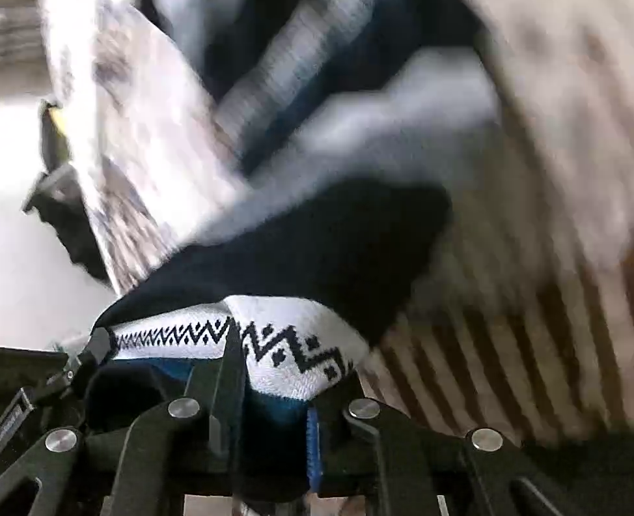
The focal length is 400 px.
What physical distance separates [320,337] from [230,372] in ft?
0.078

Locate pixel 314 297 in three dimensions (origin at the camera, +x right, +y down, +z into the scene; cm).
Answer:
(-0.1, 1.0, 10.2)

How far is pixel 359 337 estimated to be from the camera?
0.104 metres

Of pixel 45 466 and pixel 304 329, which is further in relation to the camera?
pixel 304 329

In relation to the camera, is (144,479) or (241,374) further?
(241,374)

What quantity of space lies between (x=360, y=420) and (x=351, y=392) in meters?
0.016

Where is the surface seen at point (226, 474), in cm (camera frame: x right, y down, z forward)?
(-1.5, 4.1, 6.5)

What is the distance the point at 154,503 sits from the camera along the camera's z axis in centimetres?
5.0

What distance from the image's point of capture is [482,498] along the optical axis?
5.6 centimetres

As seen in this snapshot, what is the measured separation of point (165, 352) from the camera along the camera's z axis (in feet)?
0.418

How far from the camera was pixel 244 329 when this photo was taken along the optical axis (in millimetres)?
102

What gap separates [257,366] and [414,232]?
0.059 meters

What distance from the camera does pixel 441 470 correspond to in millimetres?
69

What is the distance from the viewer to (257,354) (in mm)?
97

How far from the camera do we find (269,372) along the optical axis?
93 mm

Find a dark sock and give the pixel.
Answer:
[308,240]

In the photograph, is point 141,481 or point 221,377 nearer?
point 141,481

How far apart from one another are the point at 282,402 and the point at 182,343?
0.049 metres
